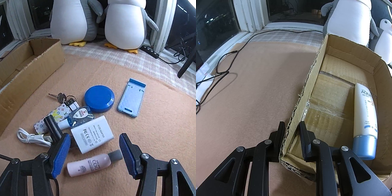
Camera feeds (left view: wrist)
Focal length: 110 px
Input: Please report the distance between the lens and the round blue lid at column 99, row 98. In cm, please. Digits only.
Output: 16.9
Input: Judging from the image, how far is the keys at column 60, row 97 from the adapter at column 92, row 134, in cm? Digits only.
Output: 9.6
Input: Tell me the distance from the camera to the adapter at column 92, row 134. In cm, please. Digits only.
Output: 12.2
